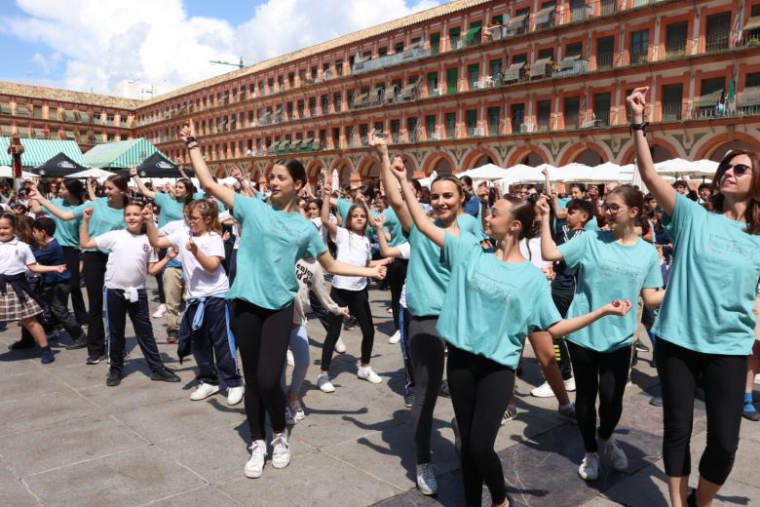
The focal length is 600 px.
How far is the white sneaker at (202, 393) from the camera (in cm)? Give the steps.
Edges: (190, 398), (218, 385)
Real span across the view ~ 27.8 cm
Apparent span = sqrt((218 - 190)**2 + (398 - 385)**2) = 31 px
Distance = focal length * real span / apparent span = 600 * 27.8 / 31 = 538.1 cm
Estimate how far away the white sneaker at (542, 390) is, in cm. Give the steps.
Edges: (530, 393), (553, 393)
Real span across the view ~ 21.9 cm
Apparent span = 553 - 530 = 23 px
Distance = focal length * real span / apparent span = 600 * 21.9 / 23 = 571.3 cm
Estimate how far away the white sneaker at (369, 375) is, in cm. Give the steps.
Edges: (357, 369), (382, 379)
Real span across the view ~ 26.4 cm
Apparent span = sqrt((382 - 357)**2 + (379 - 369)**2) = 27 px
Distance = focal length * real span / apparent span = 600 * 26.4 / 27 = 586.7 cm
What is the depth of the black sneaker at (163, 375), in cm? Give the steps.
Edges: (150, 374), (180, 378)
Real span across the view ~ 28.8 cm
Apparent span = sqrt((180 - 150)**2 + (378 - 374)**2) = 30 px
Distance = focal length * real span / apparent span = 600 * 28.8 / 30 = 576.0 cm
